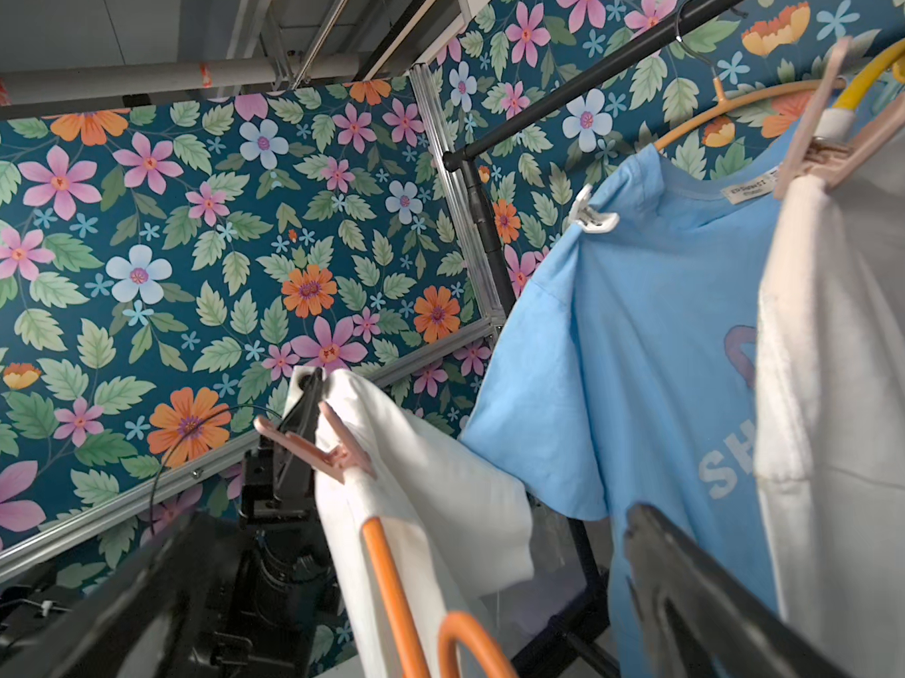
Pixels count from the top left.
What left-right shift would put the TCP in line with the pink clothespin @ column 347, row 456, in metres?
0.035 m to the left.
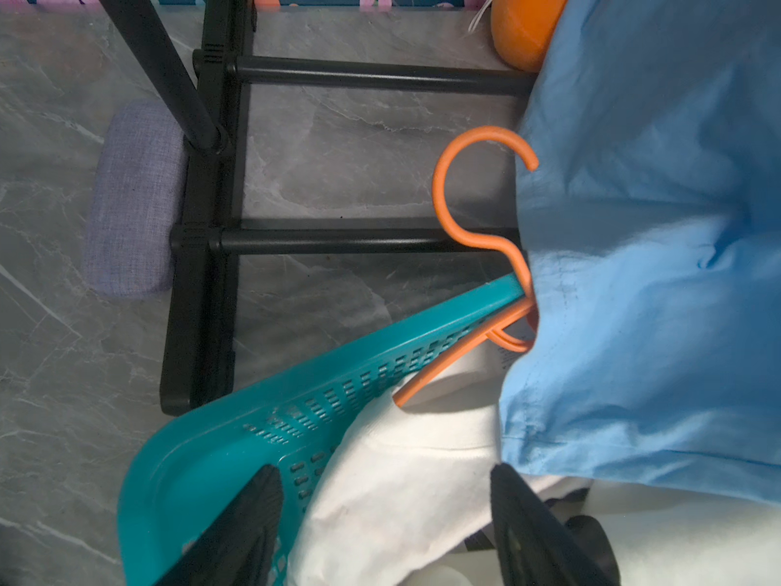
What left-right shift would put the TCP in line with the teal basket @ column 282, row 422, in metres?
0.057 m to the left.
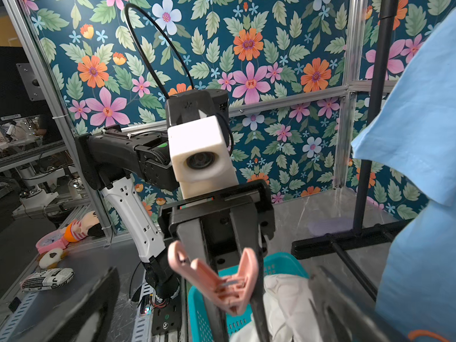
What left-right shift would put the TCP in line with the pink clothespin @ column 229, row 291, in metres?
0.011 m to the right.
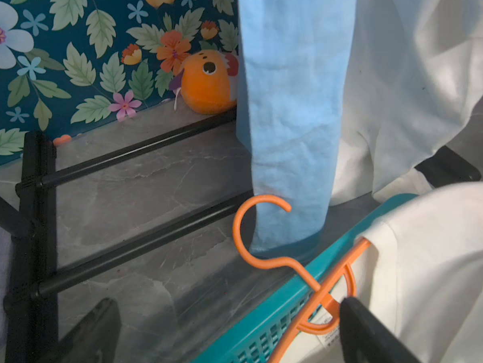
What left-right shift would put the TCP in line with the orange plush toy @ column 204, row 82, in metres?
0.046 m to the left.
